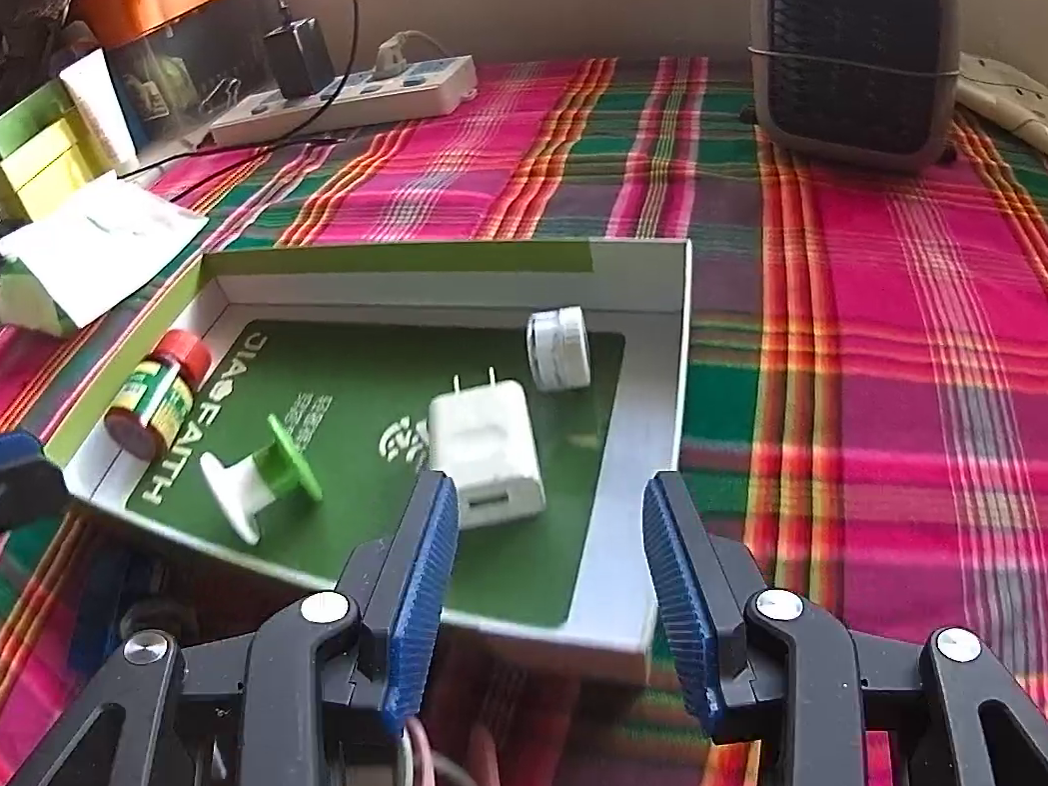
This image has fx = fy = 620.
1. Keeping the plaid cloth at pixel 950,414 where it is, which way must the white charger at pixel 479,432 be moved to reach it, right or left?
right
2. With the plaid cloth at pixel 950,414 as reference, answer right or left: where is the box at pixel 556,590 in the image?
left
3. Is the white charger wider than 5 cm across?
No
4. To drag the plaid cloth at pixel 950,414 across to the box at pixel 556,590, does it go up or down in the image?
down
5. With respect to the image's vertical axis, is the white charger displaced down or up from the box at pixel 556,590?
up
